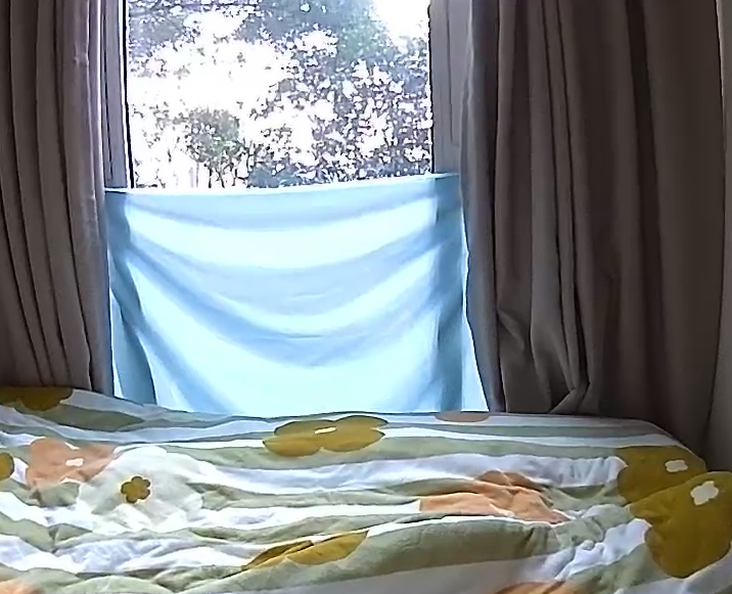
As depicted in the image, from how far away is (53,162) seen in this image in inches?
58.21

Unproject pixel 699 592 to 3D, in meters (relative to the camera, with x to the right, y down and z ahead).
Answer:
(0.492, 0.404, 0.746)

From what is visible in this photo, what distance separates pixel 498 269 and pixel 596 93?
0.503 metres

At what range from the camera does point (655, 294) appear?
1.418m

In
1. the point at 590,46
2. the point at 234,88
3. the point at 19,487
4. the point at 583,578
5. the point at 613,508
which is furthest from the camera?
the point at 234,88

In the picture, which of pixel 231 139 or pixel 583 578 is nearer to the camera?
pixel 583 578

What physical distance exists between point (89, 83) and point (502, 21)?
1.009 metres

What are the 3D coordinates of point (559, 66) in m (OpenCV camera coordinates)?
(0.419, -0.548, 1.327)

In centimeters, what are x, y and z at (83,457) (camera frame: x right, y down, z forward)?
(-65.0, 33.1, 129.7)

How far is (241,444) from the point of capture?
51.50 inches

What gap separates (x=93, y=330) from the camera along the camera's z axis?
163.4cm

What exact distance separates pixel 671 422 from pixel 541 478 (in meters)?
0.520

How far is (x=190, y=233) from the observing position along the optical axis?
5.480ft

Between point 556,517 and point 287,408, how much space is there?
900 mm

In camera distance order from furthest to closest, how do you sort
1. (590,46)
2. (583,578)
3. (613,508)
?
(590,46) > (613,508) > (583,578)

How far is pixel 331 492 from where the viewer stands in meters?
1.148

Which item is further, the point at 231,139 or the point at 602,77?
the point at 231,139

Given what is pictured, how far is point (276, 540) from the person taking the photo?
991 millimetres

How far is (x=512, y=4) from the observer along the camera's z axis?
1329 mm

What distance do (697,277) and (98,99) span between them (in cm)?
156.4

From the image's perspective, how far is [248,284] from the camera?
168.8 centimetres

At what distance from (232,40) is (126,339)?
0.896 metres

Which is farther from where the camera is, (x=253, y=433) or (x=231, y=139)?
(x=231, y=139)
